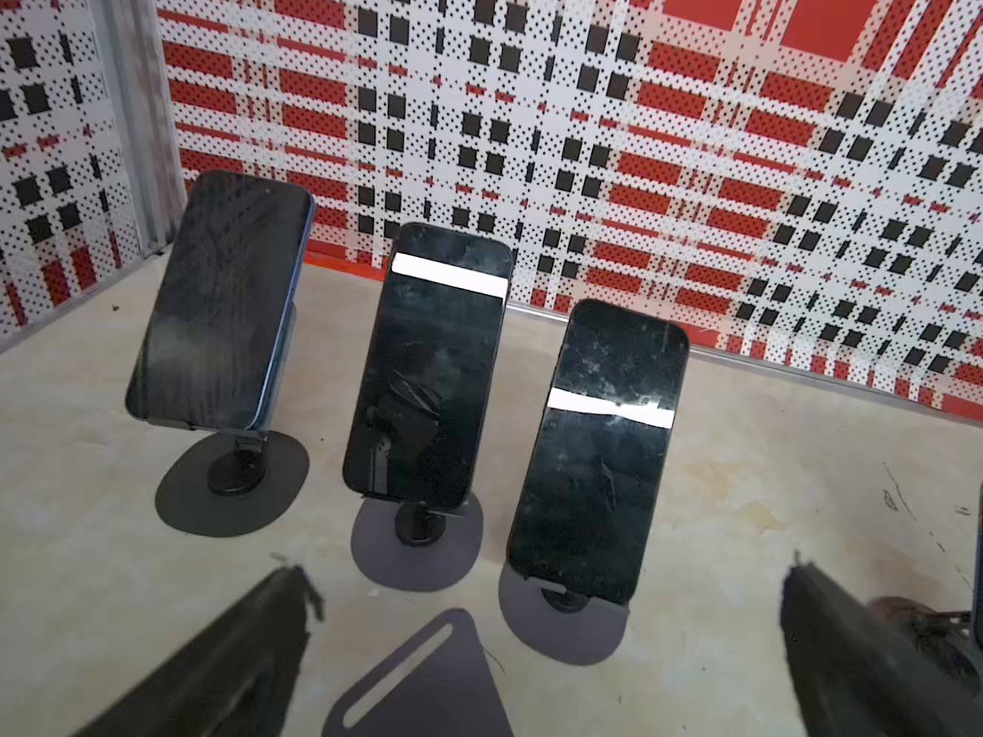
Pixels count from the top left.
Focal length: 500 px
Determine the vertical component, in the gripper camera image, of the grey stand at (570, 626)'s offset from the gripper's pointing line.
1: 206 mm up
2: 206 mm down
2

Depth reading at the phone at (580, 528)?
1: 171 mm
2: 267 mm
2

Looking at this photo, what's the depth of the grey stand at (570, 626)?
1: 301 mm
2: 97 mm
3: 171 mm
1

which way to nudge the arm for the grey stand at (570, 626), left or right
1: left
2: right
2

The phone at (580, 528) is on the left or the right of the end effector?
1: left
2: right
2

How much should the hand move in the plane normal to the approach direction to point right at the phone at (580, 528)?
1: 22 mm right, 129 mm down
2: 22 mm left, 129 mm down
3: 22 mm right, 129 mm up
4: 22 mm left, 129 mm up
1

